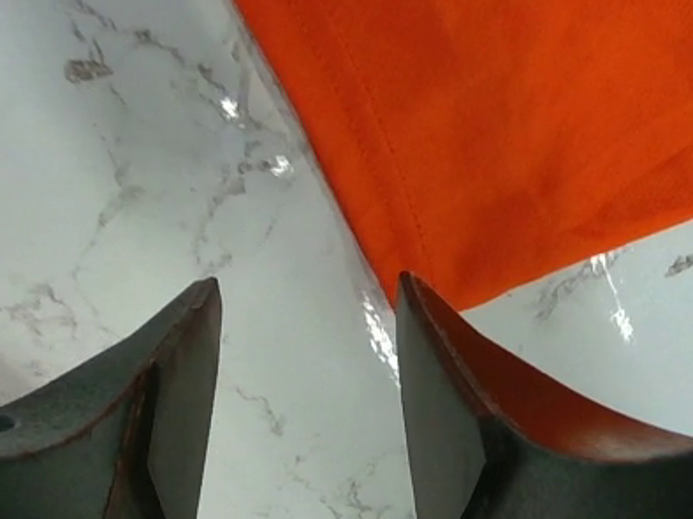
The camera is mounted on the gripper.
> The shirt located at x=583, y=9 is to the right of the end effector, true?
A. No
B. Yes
B
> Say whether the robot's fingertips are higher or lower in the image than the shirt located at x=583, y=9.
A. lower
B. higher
A
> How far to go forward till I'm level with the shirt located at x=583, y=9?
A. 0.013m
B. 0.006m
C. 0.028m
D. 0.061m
D
